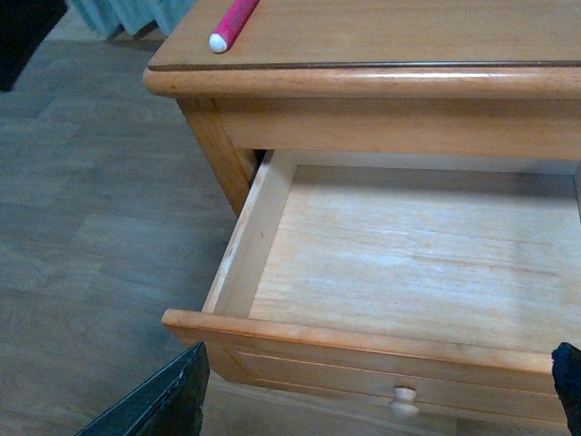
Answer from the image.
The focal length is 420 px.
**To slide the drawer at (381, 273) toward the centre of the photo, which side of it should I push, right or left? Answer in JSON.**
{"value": "right"}

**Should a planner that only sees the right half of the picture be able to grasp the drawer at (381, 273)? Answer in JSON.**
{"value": "yes"}

